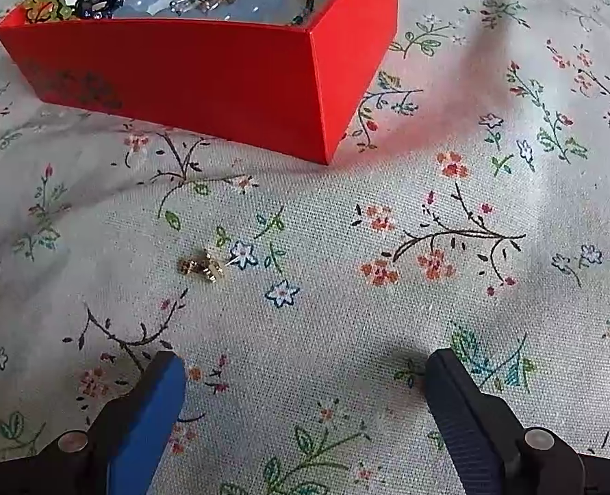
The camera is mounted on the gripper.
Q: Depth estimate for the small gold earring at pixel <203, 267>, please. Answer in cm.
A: I'd say 13.5 centimeters.
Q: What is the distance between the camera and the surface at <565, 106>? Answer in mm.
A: It's about 161 millimeters away.
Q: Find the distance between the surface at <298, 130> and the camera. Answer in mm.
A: The depth is 139 millimeters.
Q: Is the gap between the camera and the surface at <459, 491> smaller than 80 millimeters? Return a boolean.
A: False
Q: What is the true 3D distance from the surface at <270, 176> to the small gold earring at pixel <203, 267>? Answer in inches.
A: I get 1.5 inches.
